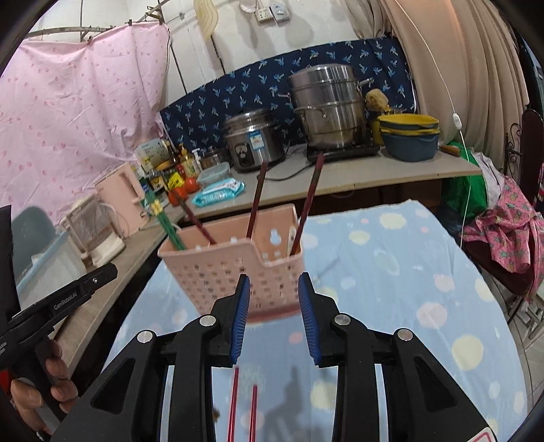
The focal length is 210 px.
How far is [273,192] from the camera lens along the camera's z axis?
64.6 cm

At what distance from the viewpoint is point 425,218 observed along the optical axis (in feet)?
1.251

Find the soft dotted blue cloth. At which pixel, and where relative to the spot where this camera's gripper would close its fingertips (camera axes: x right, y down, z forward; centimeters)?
(391, 272), offset (19.1, 3.5, 17.1)

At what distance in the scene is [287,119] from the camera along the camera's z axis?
1.019 m

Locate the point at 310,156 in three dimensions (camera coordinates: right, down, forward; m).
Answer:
(0.139, -0.267, 0.746)

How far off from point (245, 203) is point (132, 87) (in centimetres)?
96.8

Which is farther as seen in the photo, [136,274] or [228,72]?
[228,72]

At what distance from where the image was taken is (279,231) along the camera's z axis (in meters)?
0.293

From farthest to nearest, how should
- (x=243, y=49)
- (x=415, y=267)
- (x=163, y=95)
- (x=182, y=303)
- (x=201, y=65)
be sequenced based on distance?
(x=163, y=95) > (x=201, y=65) > (x=243, y=49) > (x=182, y=303) > (x=415, y=267)

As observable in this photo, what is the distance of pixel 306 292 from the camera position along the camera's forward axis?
0.099 m

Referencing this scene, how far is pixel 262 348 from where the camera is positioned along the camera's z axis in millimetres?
255

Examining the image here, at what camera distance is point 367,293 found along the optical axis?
28.3cm

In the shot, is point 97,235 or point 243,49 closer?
point 97,235

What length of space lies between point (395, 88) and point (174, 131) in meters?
1.281

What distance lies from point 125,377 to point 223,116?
123.4 cm

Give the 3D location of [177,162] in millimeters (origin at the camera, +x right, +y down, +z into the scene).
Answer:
(-529, -365, 1044)

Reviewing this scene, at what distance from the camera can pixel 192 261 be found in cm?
24.5

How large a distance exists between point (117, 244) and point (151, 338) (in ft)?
2.238
